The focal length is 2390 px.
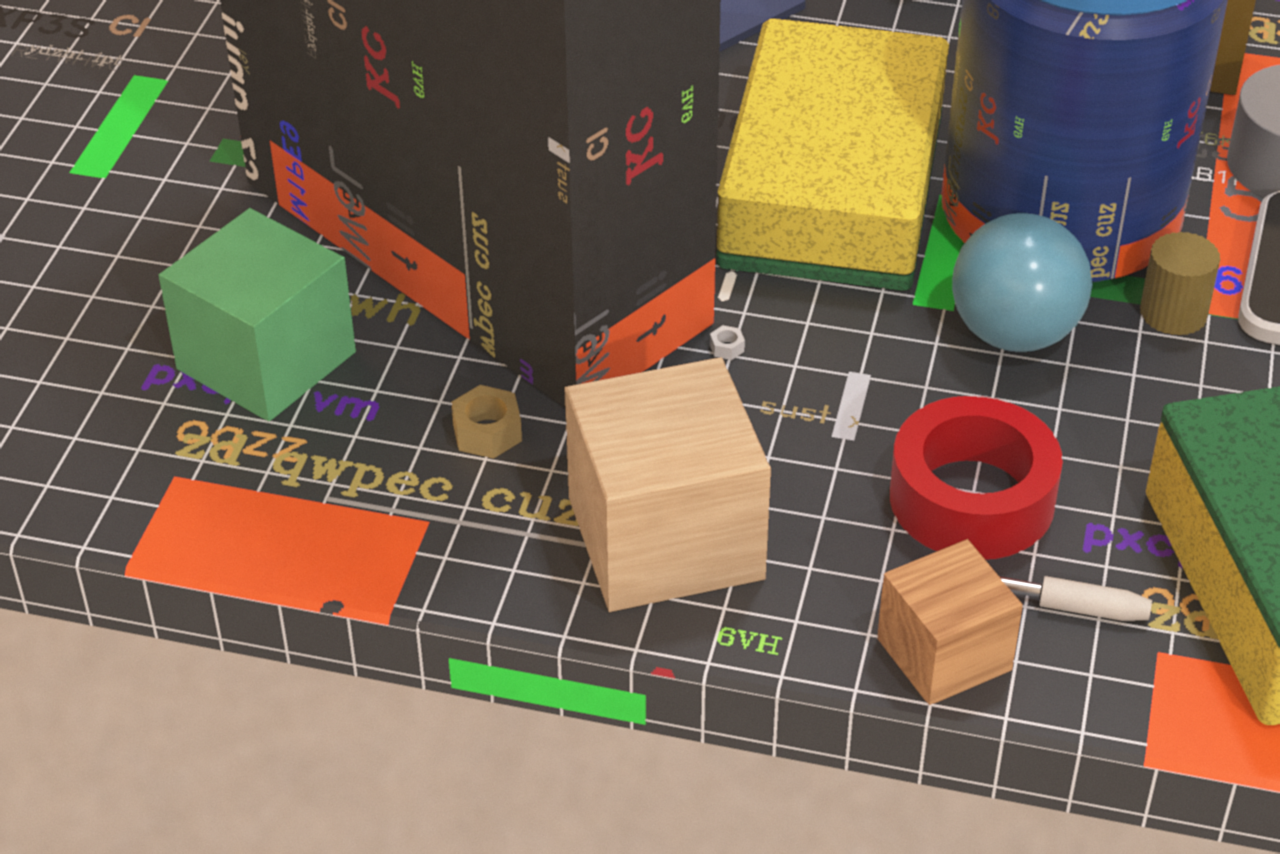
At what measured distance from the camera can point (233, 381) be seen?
28.79 inches

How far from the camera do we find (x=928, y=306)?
2.523 ft

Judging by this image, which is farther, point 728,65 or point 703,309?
point 728,65

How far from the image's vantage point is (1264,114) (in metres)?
0.796

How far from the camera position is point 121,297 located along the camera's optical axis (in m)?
0.774

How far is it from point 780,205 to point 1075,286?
0.318ft

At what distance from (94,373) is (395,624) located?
0.473 ft

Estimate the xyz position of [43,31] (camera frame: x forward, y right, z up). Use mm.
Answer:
(880, -219, 145)

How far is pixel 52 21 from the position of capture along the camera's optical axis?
884 millimetres

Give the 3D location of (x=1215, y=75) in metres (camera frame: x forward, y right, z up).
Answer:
(0.843, 0.203, 0.124)

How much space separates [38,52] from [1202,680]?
0.477 metres

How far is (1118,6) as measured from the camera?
69.8 centimetres

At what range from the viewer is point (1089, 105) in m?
0.719

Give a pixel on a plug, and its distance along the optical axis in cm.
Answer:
(1084, 598), 67.0 cm

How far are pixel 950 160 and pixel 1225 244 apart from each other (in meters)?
0.097

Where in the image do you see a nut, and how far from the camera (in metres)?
(727, 337), 0.756 metres

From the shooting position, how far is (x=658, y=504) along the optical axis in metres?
0.651

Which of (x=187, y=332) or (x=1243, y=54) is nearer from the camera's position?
(x=187, y=332)

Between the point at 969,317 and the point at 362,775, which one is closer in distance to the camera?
the point at 969,317
